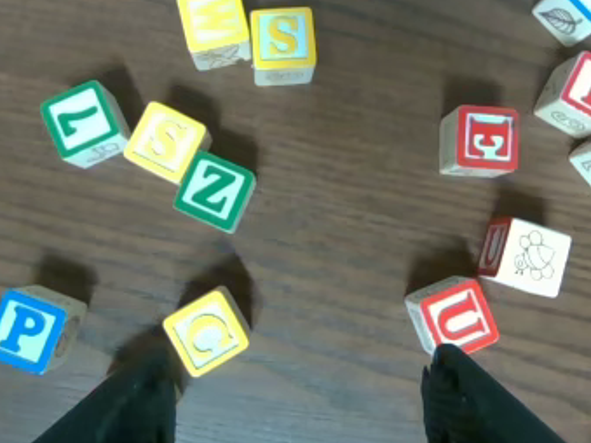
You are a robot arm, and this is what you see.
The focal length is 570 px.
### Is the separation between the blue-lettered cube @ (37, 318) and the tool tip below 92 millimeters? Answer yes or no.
no

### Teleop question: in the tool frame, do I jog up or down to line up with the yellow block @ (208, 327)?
down

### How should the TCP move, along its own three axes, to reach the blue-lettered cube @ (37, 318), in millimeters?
left 115 millimeters, then down 96 millimeters, then forward 127 millimeters

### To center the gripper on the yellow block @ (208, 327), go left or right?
left

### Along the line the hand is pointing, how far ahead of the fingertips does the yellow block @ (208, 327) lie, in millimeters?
~128 millimeters

